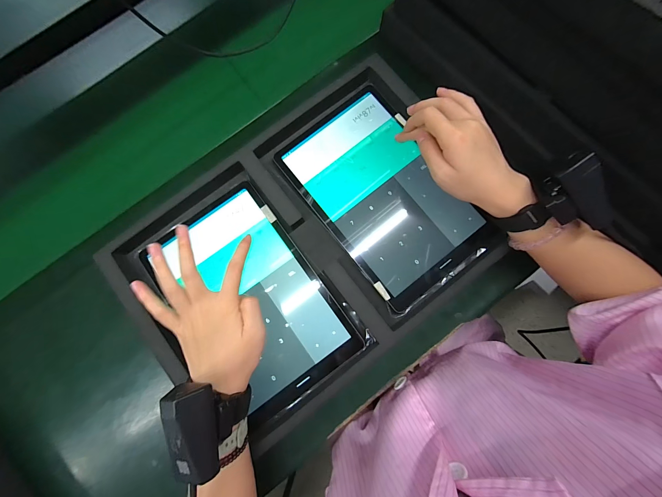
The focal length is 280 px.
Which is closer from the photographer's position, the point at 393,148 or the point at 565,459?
the point at 565,459

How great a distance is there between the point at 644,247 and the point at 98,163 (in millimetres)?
712

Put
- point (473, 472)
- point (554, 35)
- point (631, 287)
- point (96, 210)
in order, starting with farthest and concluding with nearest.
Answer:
point (96, 210) > point (631, 287) > point (554, 35) > point (473, 472)

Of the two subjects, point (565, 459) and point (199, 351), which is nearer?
point (565, 459)

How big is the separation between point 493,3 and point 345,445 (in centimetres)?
50.3

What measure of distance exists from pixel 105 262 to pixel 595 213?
51.2cm

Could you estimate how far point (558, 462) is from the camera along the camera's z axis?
20.0cm

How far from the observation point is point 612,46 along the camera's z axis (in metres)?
0.236

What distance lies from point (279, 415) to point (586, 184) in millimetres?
384

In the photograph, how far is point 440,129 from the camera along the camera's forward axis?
268 millimetres

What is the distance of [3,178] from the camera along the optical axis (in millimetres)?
452

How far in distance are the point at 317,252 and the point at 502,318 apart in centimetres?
107.1

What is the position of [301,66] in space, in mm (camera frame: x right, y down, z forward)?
(-44, -270, 413)

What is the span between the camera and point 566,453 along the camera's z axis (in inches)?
7.86

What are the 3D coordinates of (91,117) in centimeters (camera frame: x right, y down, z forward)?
(-36.6, -20.0, 42.6)

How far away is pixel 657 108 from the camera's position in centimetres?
24.1

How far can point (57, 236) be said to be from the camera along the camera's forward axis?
1.213 ft

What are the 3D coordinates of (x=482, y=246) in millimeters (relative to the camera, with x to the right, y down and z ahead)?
(188, -3, 346)

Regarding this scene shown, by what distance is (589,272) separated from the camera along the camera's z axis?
29.3 cm

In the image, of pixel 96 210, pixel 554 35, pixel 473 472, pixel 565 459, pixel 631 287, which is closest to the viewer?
pixel 565 459

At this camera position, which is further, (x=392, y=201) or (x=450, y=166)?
(x=392, y=201)

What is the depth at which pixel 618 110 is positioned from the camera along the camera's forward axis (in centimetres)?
26.3

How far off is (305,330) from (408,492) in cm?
17.3
